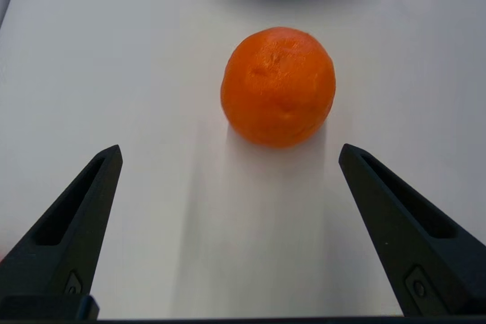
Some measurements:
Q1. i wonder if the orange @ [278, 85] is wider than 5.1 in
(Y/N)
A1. N

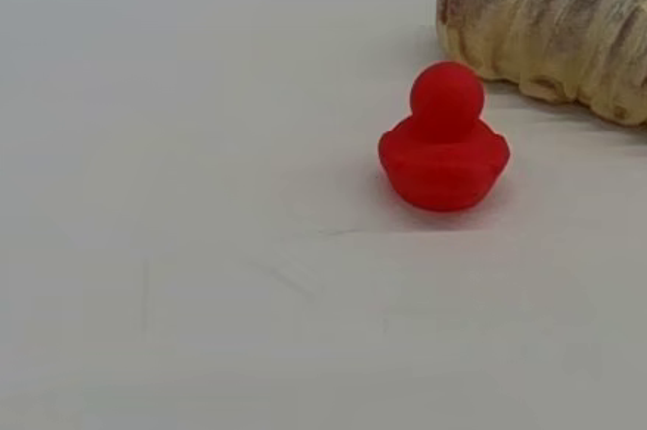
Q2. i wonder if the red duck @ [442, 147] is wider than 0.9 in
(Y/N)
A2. Y

